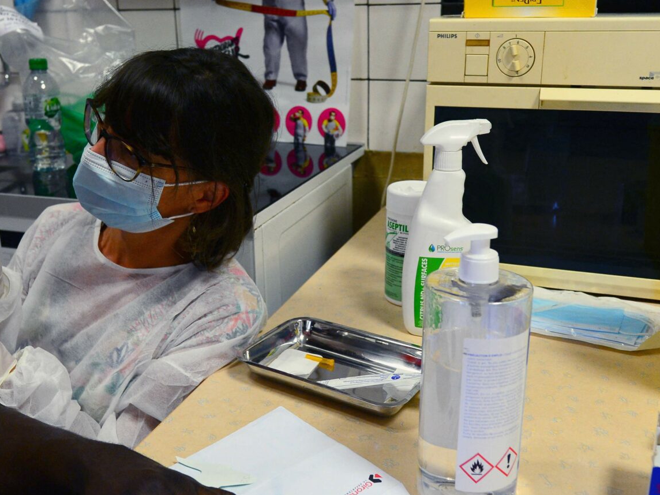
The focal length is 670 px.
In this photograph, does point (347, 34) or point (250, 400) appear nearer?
point (250, 400)

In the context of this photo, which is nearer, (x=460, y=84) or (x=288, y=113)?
(x=460, y=84)

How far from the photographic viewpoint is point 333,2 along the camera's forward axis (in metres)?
1.71

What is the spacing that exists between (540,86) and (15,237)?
115 cm

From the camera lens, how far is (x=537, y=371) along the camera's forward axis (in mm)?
925

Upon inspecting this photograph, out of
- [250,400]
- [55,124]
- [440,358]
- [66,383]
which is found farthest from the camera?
[55,124]

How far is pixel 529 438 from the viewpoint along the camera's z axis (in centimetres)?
78

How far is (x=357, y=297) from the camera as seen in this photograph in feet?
3.85

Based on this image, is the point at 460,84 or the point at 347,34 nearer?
the point at 460,84

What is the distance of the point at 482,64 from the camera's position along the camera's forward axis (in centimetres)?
109

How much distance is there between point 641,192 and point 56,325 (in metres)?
1.02

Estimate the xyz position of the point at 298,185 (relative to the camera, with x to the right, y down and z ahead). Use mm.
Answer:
(-67, -133, 1422)

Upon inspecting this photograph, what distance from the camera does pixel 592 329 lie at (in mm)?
1009

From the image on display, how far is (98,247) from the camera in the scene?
1175 millimetres

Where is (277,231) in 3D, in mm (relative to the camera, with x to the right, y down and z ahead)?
(-106, -32, 1328)

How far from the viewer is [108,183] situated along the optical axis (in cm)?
102

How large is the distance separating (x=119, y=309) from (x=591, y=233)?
0.81 metres

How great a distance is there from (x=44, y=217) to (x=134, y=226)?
0.33 meters

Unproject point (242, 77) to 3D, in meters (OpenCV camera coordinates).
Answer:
(-0.14, -0.28, 1.08)

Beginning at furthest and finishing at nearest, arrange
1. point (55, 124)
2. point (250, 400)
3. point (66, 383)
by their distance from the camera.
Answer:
point (55, 124) → point (66, 383) → point (250, 400)

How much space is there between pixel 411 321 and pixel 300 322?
0.57ft

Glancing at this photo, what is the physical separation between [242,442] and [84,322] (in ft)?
1.70

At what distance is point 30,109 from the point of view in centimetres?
176
